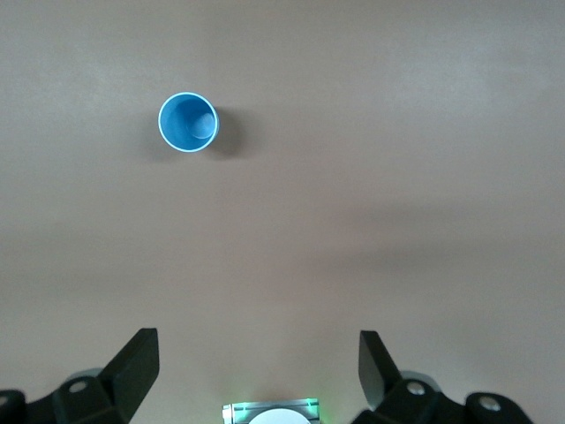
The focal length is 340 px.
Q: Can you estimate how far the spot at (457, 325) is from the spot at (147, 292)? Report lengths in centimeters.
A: Looks like 59.7 centimeters.
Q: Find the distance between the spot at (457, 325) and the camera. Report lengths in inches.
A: 26.4 inches or so.
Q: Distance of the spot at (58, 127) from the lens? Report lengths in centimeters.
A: Roughly 54.6 centimeters.
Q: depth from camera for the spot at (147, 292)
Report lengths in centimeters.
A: 61.7 centimeters from the camera.
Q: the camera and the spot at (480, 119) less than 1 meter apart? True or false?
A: true
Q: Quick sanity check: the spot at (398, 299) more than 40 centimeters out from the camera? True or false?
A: true
